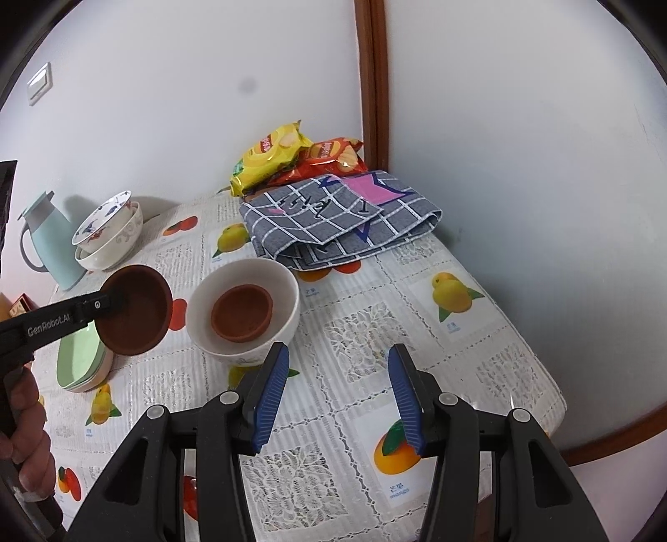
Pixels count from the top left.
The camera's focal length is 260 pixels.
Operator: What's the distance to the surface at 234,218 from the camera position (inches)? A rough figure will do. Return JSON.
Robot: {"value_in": 17}
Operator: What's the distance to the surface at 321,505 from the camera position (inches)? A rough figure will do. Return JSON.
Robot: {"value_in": 6}
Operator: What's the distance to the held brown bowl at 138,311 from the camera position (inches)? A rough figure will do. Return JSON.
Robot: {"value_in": 6}
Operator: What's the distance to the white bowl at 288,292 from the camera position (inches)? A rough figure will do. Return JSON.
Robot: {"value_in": 10}
